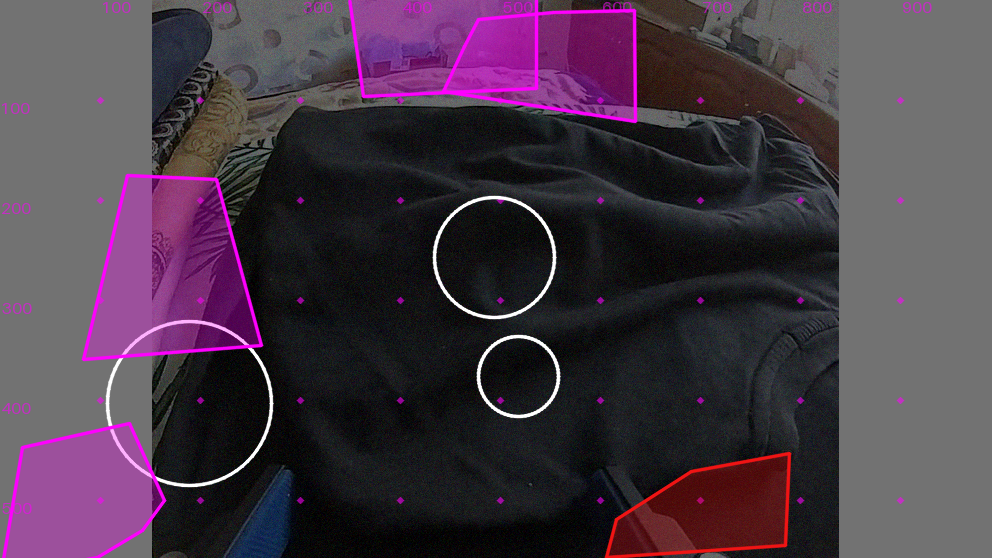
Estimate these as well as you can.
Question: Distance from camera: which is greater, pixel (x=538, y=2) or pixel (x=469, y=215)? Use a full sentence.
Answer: Between pixel (x=469, y=215) and pixel (x=538, y=2), the one that lies farther from the camera is pixel (x=538, y=2).

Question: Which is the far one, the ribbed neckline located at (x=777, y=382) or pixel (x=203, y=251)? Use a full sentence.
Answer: Comparing the ribbed neckline located at (x=777, y=382) with pixel (x=203, y=251), the object at greater depth is pixel (x=203, y=251).

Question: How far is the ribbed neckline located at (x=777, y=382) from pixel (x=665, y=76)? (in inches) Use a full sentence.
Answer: Pixel (x=665, y=76) lies at a distance from the ribbed neckline located at (x=777, y=382) of about 65.8 inches.

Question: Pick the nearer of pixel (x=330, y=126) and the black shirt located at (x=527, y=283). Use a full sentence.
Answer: For pixel (x=330, y=126) versus the black shirt located at (x=527, y=283), closer to the camera is the black shirt located at (x=527, y=283).

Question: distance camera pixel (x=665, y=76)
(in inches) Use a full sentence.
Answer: The depth of pixel (x=665, y=76) is 58.7 inches.

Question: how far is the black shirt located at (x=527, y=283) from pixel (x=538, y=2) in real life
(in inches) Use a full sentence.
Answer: As the crow flies, pixel (x=538, y=2) to the black shirt located at (x=527, y=283) is 78.9 inches.

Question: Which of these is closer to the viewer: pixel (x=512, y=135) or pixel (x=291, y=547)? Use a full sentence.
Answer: Looking at pixel (x=512, y=135) and pixel (x=291, y=547), the camera sits closer to pixel (x=291, y=547).

